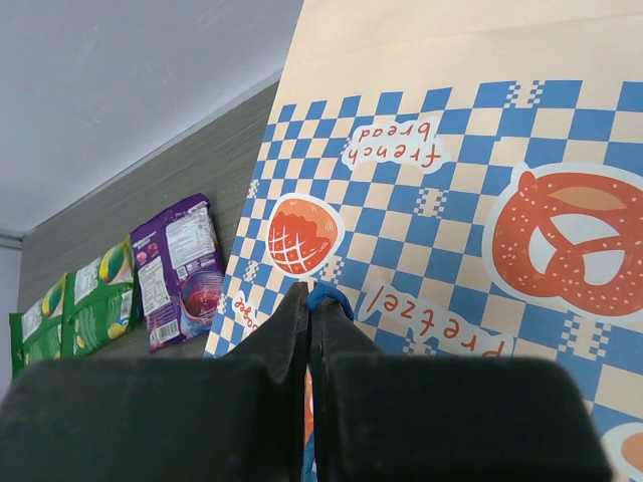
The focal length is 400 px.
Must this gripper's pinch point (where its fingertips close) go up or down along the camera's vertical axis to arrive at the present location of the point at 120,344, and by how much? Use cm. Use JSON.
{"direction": "down", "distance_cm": 11.7}

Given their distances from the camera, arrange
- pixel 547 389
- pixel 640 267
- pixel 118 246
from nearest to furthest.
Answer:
1. pixel 547 389
2. pixel 640 267
3. pixel 118 246

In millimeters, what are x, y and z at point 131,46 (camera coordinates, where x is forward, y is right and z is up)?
(424, -201, 216)

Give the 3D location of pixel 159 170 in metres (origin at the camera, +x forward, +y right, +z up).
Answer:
(0.561, -0.224, 0.107)

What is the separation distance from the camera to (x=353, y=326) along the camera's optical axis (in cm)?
10.0

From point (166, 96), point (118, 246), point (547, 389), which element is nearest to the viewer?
point (547, 389)

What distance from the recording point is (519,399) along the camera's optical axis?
3.2cm

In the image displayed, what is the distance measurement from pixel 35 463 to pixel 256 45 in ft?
1.60

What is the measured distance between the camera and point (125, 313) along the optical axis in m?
0.50

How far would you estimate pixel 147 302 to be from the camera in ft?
1.57

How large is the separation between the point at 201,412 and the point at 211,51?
490mm

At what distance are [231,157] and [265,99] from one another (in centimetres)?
8.0

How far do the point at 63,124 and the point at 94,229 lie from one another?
173mm

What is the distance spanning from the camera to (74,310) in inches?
22.25

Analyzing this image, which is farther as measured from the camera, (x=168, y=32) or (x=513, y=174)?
(x=168, y=32)

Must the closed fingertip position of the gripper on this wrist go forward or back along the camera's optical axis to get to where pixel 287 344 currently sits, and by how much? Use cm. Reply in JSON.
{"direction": "back", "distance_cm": 6.3}

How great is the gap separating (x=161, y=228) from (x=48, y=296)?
11.33 inches

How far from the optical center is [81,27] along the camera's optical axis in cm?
39.4

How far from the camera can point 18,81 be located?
44.4 centimetres

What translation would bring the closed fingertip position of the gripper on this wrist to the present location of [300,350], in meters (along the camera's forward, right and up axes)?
(-0.062, -0.001, -0.005)

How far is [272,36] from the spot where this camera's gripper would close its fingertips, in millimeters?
388

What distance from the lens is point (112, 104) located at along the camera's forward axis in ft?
1.64

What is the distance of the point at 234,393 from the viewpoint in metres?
0.04

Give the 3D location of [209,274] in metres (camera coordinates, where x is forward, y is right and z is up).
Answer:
(0.439, -0.118, -0.032)

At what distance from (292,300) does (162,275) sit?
387mm

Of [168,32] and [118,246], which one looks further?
[118,246]

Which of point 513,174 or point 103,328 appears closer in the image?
point 513,174
